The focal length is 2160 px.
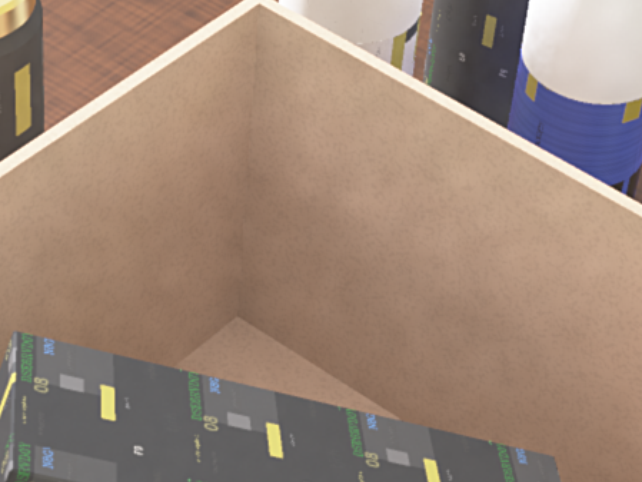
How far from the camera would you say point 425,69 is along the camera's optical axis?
1.030 meters

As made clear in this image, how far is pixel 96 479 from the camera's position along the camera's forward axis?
0.643 metres

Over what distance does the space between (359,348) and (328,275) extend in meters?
0.035

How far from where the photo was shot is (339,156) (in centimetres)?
83.3

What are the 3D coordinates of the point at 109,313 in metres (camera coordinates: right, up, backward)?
(-0.082, -0.028, -0.841)

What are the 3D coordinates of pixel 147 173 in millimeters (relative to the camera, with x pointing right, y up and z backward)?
(-65, 25, -813)

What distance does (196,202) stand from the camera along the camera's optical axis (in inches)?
33.60

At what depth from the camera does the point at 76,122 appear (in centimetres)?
75.9

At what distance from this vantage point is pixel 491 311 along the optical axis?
0.823 metres

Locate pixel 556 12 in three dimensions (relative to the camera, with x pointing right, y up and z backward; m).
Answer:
(0.094, 0.092, -0.865)

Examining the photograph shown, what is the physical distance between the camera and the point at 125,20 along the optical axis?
108.1cm

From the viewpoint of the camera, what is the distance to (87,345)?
839 mm

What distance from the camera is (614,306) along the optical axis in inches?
30.63
